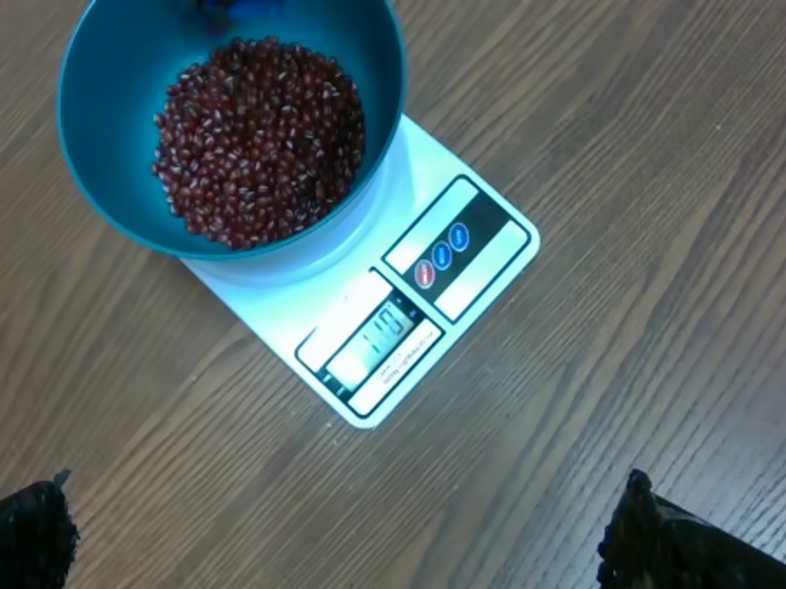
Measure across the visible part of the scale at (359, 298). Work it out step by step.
Physical size ≈ 15.2 cm
Opposite edges: (274, 349), (459, 159)
Apparent size = sqrt((459 - 274)^2 + (349 - 159)^2) = 265 px
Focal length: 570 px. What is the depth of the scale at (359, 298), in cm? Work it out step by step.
Distance from the camera = focal length * physical size / apparent size = 570 * 15.2 / 265 = 32.7 cm
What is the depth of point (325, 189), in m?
0.306
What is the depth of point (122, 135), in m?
0.308
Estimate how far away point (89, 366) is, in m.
0.357
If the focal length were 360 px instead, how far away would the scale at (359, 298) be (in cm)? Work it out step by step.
Distance from the camera = focal length * physical size / apparent size = 360 * 15.2 / 265 = 20.6 cm
